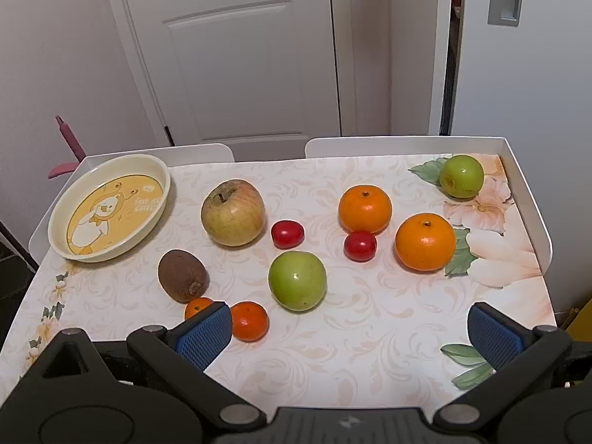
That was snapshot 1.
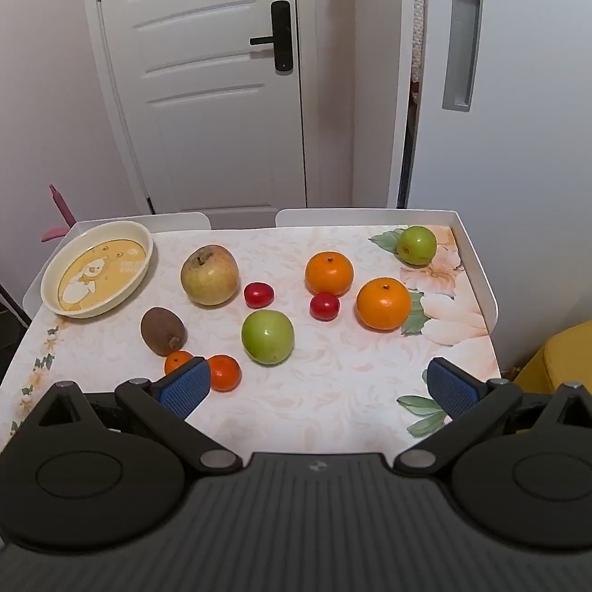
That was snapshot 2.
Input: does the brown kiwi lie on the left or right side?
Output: left
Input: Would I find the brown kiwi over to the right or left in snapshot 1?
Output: left
